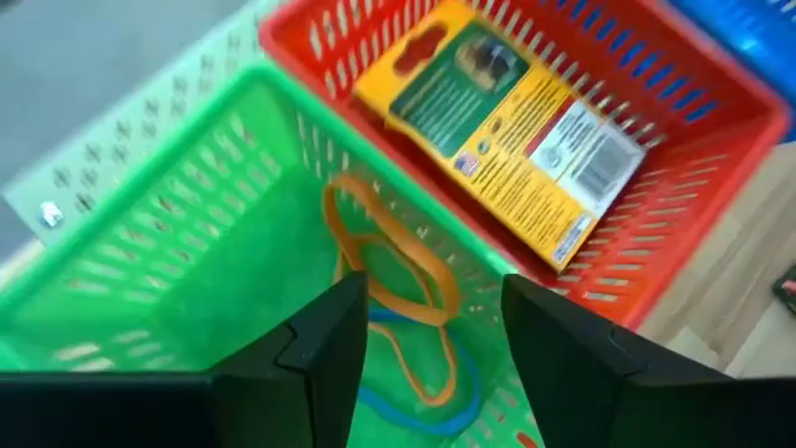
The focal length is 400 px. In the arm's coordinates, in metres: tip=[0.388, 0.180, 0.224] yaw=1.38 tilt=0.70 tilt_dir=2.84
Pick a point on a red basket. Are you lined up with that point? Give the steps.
Red basket: pixel (697, 187)
Spot straight below the gripper: (412, 321)
Error right in the picture ~ 0.099 m
Error up in the picture ~ 0.043 m
Picture right, in the arm's axes = (cos(yaw), sin(yaw)) = (cos(1.38), sin(1.38)) = (0.190, 0.982)
Picture up, in the arm's axes = (-sin(yaw), cos(yaw)) = (-0.982, 0.190)
Move = error right * picture right + error up * picture up = 0.099 * (0.190, 0.982) + 0.043 * (-0.982, 0.190) = (-0.023, 0.105) m
New position = tip + move = (0.388, 0.180) + (-0.023, 0.105) = (0.365, 0.285) m
Distance to move = sqrt((-0.023)**2 + 0.105**2) = 0.107 m
Lined up (within 0.02 m)? 0.107 >= 0.02, so no
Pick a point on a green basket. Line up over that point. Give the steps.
Green basket: pixel (151, 237)
Spot straight below the gripper: (412, 321)
Error right in the picture ~ -0.093 m
Error up in the picture ~ 0.025 m
Picture right, in the arm's axes = (cos(yaw), sin(yaw)) = (cos(1.38), sin(1.38)) = (0.190, 0.982)
Picture up, in the arm's axes = (-sin(yaw), cos(yaw)) = (-0.982, 0.190)
Move = error right * picture right + error up * picture up = -0.093 * (0.190, 0.982) + 0.025 * (-0.982, 0.190) = (-0.042, -0.087) m
New position = tip + move = (0.388, 0.180) + (-0.042, -0.087) = (0.346, 0.093) m
Distance to move = sqrt((-0.042)**2 + (-0.087)**2) = 0.097 m
Lined up to begin with (within 0.02 m)? 0.097 >= 0.02, so no
